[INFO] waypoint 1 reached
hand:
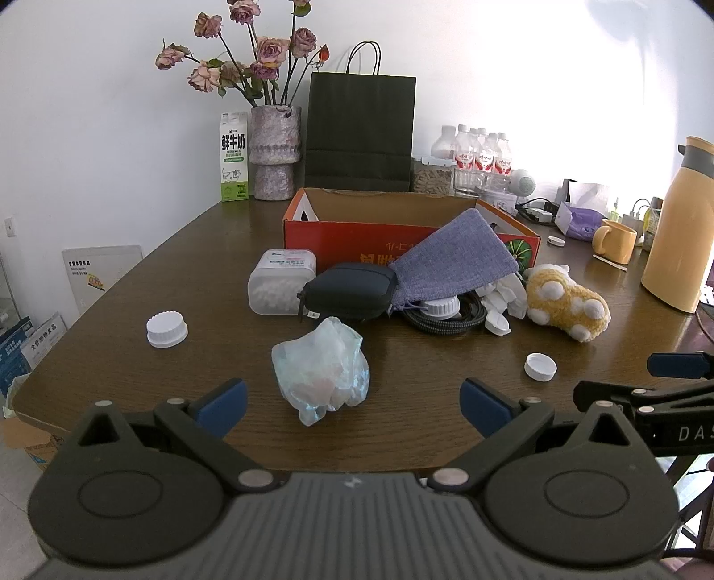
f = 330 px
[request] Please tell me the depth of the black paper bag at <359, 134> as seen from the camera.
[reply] 73.0 cm
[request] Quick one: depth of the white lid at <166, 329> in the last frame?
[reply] 26.9 cm
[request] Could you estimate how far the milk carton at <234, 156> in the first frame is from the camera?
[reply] 75.4 cm
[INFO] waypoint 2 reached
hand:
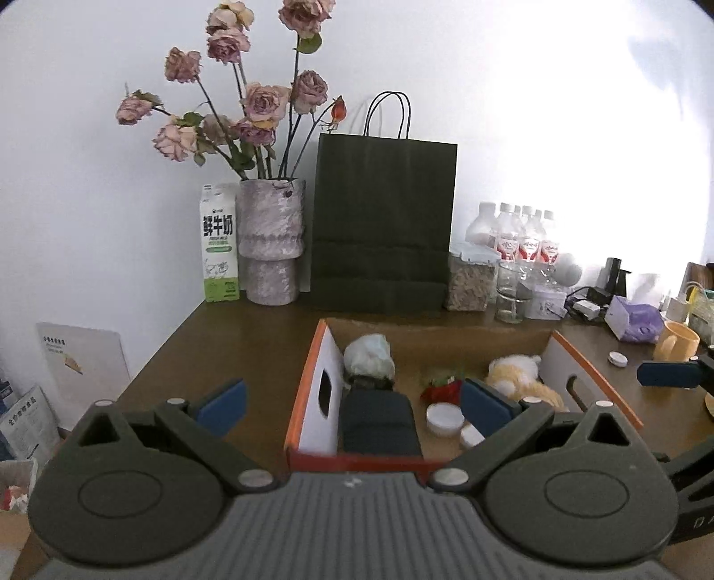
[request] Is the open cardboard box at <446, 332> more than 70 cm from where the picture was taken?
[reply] No
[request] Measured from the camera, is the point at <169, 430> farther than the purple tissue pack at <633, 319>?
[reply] No
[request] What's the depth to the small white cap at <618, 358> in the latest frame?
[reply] 46.1 cm
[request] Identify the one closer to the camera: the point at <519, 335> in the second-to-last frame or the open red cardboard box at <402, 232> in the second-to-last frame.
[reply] The point at <519, 335> in the second-to-last frame
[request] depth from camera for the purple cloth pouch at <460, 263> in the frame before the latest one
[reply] 34.2 cm
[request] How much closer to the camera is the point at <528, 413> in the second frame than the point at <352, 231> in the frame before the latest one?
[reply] 30.3 cm
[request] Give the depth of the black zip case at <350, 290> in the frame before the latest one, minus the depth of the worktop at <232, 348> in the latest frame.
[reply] -21.8 cm
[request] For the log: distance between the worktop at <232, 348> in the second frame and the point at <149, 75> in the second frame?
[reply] 68.5 cm
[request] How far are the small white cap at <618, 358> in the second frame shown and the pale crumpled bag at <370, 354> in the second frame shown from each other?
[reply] 47.2 cm
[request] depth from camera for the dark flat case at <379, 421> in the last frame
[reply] 31.3 cm
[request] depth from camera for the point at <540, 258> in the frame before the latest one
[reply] 53.8 cm
